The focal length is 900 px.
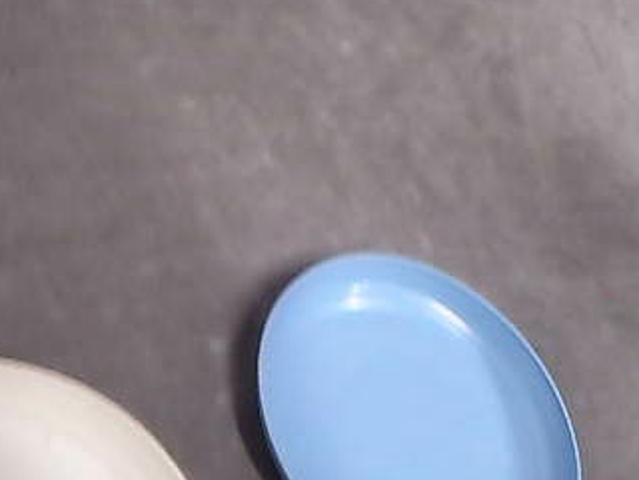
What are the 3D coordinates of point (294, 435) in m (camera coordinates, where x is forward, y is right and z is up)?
(0.453, -0.013, -0.098)

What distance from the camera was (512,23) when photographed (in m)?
0.840

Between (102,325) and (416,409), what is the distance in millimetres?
179

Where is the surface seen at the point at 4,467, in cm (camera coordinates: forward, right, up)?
(38.5, -13.4, -9.7)

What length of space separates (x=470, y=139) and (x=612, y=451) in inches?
10.07

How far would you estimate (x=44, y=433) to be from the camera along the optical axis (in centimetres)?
39.8

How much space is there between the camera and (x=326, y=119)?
2.059 ft

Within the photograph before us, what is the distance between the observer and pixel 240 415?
0.452 m

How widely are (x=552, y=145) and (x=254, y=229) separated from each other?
0.323 metres

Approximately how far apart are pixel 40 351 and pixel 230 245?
0.131 m

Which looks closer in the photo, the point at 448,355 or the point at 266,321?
the point at 266,321

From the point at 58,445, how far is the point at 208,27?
0.328 m

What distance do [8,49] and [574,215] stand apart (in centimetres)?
42.5

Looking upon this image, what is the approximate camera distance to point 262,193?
0.553 meters

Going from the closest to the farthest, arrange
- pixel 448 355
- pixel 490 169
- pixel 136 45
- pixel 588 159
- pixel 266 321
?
pixel 266 321, pixel 448 355, pixel 136 45, pixel 490 169, pixel 588 159

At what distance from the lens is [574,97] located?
2.667 ft

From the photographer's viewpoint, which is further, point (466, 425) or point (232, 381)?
point (466, 425)

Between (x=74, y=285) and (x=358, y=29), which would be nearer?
(x=74, y=285)

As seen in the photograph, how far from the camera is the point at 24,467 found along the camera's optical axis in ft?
1.276

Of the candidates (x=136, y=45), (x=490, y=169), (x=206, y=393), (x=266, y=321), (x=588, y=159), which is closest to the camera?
(x=206, y=393)

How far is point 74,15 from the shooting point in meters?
0.568

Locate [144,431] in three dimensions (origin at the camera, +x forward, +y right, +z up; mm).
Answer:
(398, -77, -84)

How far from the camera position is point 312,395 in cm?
47.5
